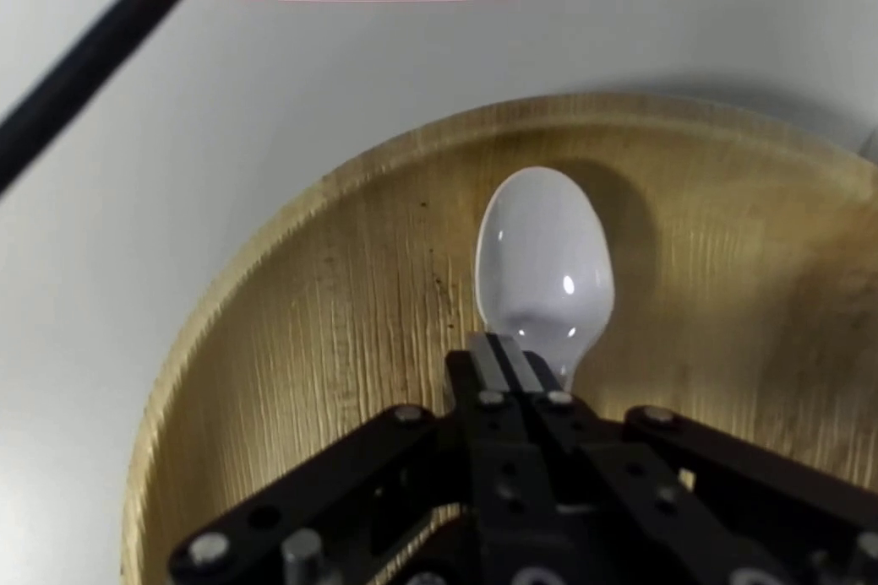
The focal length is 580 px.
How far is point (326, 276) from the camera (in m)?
0.178
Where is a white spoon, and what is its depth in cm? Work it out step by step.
Location: (546, 254)
Edge pixels: (479, 228), (612, 308)
Size in pixels = √((612 - 479)² + (308 - 228)²) = 155 px
True size ≈ 4.5 cm
Distance = focal length × true size / size in pixels = 580 × 4.5 / 155 = 16.8 cm
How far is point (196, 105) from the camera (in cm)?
19.8
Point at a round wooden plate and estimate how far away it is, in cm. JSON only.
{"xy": [319, 338], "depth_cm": 18.2}
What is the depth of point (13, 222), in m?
0.204
